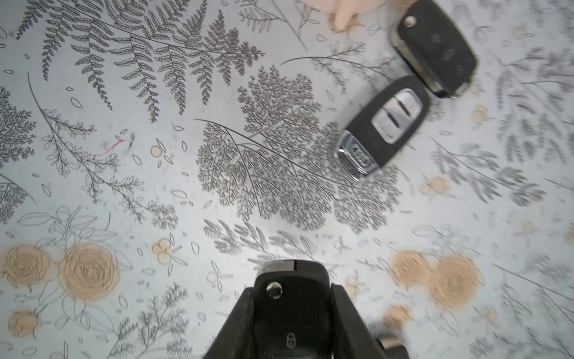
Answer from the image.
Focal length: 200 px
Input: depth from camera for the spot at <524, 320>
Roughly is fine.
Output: 176 millimetres
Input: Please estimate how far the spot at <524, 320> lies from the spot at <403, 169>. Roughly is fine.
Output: 170 millimetres
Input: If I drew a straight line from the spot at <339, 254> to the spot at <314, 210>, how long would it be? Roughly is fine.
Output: 39 millimetres
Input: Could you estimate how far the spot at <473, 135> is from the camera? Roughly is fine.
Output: 163 millimetres
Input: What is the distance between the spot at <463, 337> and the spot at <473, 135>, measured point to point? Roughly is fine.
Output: 161 millimetres
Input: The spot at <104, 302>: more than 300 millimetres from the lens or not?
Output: nope
